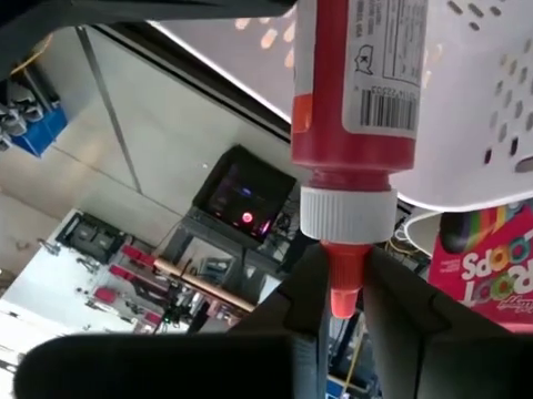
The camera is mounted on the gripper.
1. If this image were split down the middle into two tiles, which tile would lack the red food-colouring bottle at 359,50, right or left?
left
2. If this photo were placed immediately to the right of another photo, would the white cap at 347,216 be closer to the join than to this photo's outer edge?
no
